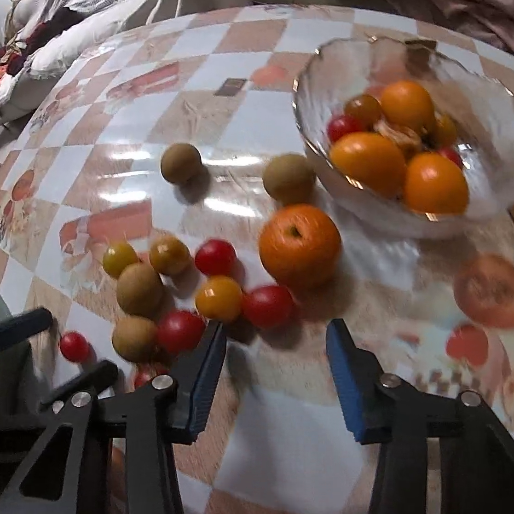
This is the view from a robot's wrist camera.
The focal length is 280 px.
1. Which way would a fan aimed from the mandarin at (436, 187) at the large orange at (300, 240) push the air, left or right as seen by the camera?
left
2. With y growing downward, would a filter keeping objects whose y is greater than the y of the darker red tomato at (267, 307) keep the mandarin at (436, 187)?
no
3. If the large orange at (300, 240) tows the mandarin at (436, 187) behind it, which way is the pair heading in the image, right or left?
left
